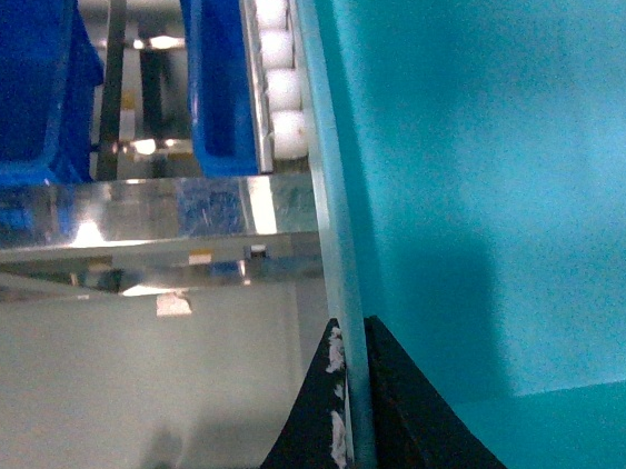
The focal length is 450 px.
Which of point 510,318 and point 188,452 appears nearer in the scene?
point 510,318

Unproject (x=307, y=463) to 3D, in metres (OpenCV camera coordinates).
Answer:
(-0.001, 0.032, 0.062)

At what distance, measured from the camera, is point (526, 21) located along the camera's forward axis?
0.20 m

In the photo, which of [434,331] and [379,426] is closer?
[379,426]

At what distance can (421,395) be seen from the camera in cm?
7.4

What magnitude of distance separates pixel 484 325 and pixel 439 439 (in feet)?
0.40

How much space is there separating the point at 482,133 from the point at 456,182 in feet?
0.08

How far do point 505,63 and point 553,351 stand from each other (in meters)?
0.12

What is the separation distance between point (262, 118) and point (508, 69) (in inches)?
5.90

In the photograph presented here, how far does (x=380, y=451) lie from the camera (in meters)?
0.08

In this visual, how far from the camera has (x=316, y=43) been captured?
9.5 cm

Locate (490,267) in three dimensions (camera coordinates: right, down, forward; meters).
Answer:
(0.072, 0.013, 0.183)

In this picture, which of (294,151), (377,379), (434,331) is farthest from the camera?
(294,151)

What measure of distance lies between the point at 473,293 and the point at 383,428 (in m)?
0.11

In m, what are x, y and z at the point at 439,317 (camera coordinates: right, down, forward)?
(0.050, 0.033, 0.177)

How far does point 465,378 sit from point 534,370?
29mm

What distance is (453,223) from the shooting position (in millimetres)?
184

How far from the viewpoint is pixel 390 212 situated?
0.590ft

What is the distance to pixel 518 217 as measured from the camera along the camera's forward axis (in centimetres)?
18.8

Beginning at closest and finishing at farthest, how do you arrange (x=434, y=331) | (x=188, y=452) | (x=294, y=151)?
(x=434, y=331) → (x=294, y=151) → (x=188, y=452)

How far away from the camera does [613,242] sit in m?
0.19

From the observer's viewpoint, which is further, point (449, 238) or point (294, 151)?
point (294, 151)

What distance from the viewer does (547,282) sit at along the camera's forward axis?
0.18 metres
